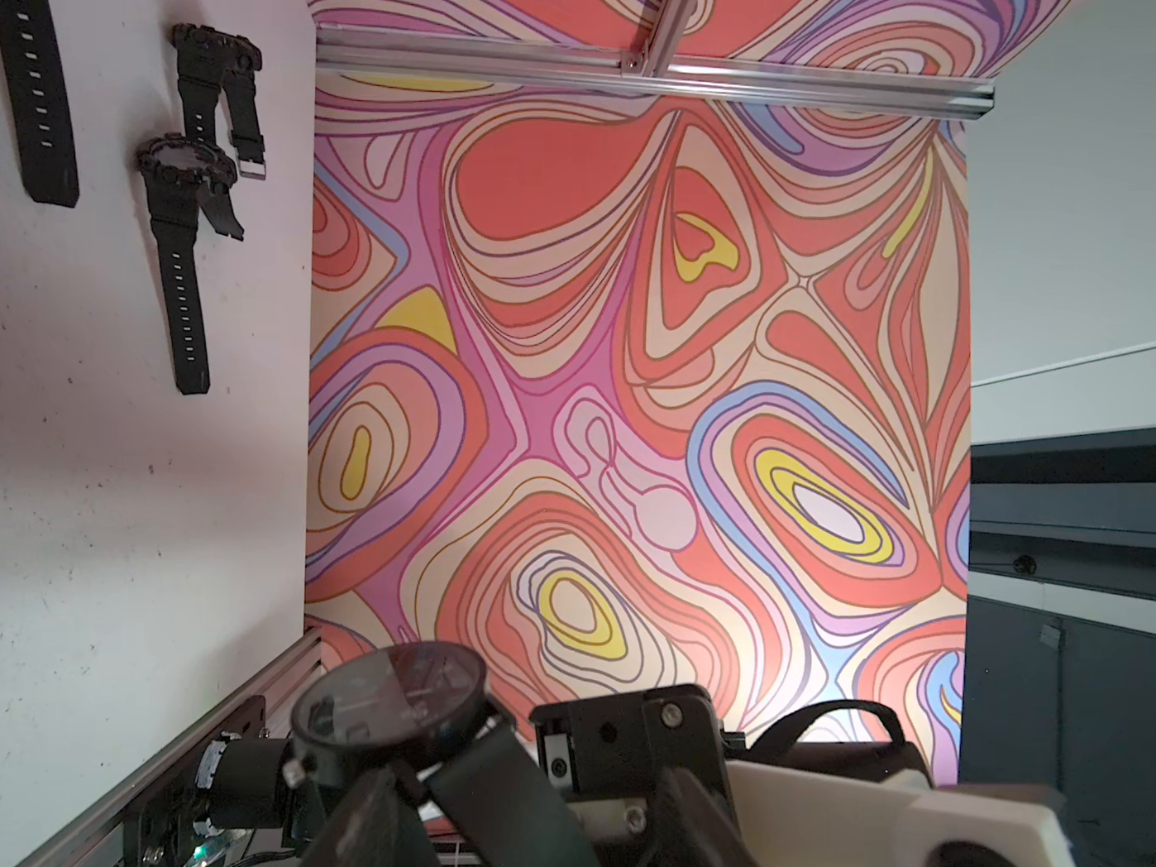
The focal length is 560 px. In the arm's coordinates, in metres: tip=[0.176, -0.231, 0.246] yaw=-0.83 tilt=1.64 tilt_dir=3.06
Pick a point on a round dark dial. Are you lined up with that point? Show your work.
Round dark dial: pixel (393, 708)
Where the gripper would land if lowered vertically: (523, 802)
Offset right in the image: about -0.008 m
Offset up in the image: about -0.015 m (measured parallel to the ground, though from here the point appears above the landing spot)
Image right, in the arm's axes = (cos(yaw), sin(yaw)) = (cos(-0.83), sin(-0.83)) = (0.675, -0.738)
Image up, in the arm's axes = (-sin(yaw), cos(yaw)) = (0.738, 0.675)
Move = offset right * image right + offset up * image up = -0.008 * (0.675, -0.738) + (-0.015) * (0.738, 0.675) = (-0.016, -0.004) m
Goal = tip + move = (0.176, -0.231) + (-0.016, -0.004) = (0.160, -0.235) m
Length of the move = sqrt((-0.016)^2 + (-0.004)^2) = 0.016 m
Lined up (within 0.02 m)? 0.016 < 0.02, so yes
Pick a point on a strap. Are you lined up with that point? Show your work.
Strap: pixel (515, 845)
Where the gripper would land if lowered vertically: (523, 802)
Offset right in the image: about 0.001 m
Offset up in the image: about 0.006 m (measured parallel to the ground, though from here the point appears below the landing spot)
Image right, in the arm's axes = (cos(yaw), sin(yaw)) = (cos(-0.83), sin(-0.83)) = (0.675, -0.738)
Image up, in the arm's axes = (-sin(yaw), cos(yaw)) = (0.738, 0.675)
Move = offset right * image right + offset up * image up = 0.001 * (0.675, -0.738) + 0.006 * (0.738, 0.675) = (0.005, 0.003) m
Goal = tip + move = (0.176, -0.231) + (0.005, 0.003) = (0.181, -0.228) m
Length of the move = sqrt(0.005^2 + 0.003^2) = 0.006 m
Lined up (within 0.02 m)? 0.006 < 0.02, so yes
